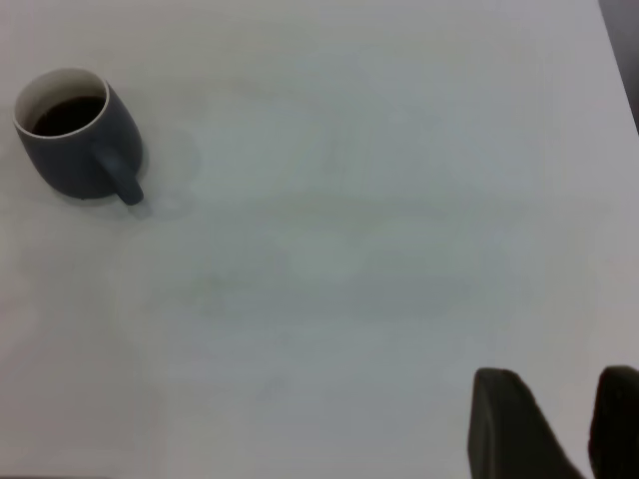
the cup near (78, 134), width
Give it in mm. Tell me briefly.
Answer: For the cup near (78, 134), the width is 91 mm.
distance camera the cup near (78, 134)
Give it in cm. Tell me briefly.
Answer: The camera sees the cup near (78, 134) at a depth of 49.6 cm.
